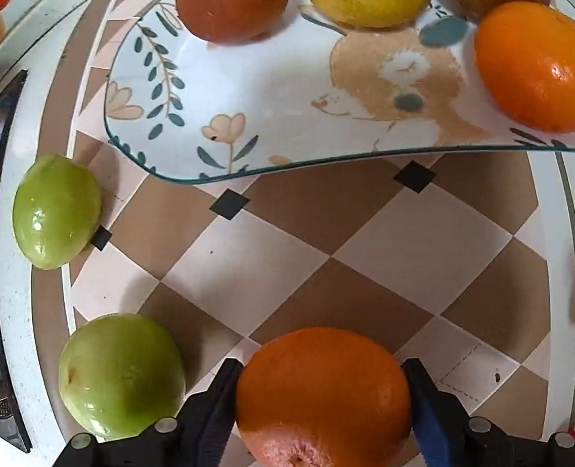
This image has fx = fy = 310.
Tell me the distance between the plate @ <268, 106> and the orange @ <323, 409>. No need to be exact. 123 mm
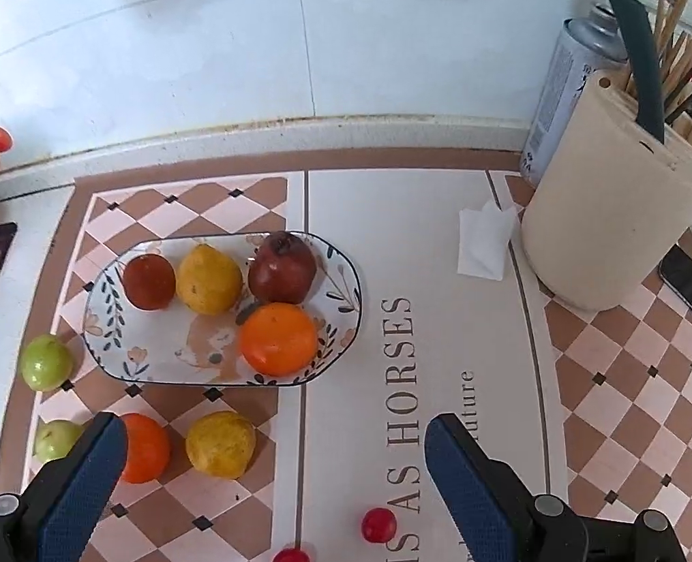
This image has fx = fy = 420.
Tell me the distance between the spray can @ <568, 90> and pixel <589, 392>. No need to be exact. 299 mm
